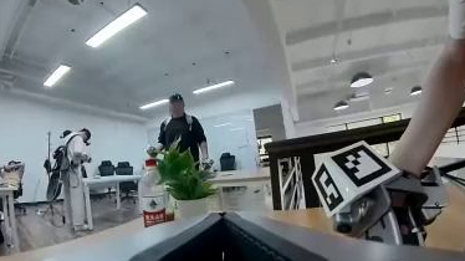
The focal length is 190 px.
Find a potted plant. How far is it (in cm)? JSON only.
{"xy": [185, 180], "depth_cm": 55.2}
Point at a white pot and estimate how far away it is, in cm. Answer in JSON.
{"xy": [188, 209], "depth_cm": 55.2}
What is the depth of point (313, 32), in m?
4.123
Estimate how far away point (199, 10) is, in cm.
331.8
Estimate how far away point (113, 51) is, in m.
4.094
